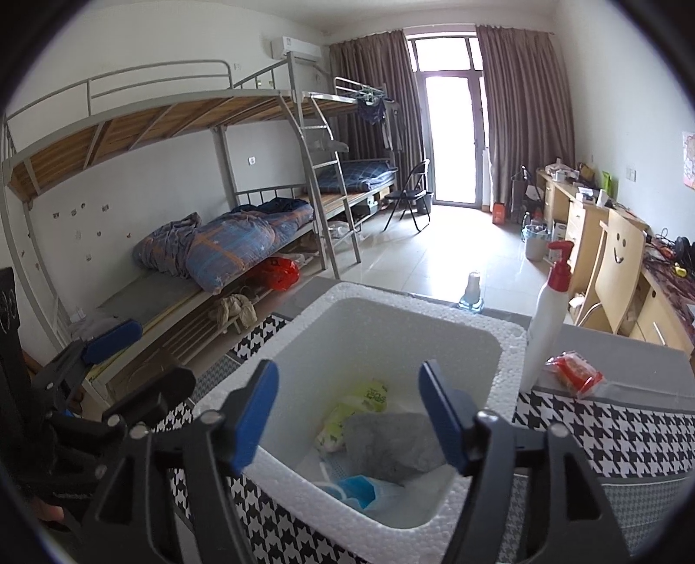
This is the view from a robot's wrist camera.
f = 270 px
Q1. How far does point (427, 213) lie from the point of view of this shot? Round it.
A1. The camera is separated from point (427, 213) by 3.1 metres.

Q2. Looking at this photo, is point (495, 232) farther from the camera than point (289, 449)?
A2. Yes

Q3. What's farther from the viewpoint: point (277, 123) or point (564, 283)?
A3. Comparing point (564, 283) and point (277, 123), the more distant object is point (277, 123).

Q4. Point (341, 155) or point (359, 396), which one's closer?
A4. When point (359, 396) and point (341, 155) are compared by distance to the camera, the closer is point (359, 396).

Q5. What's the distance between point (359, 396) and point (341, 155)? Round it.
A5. The estimated distance from point (341, 155) to point (359, 396) is 4.1 metres.

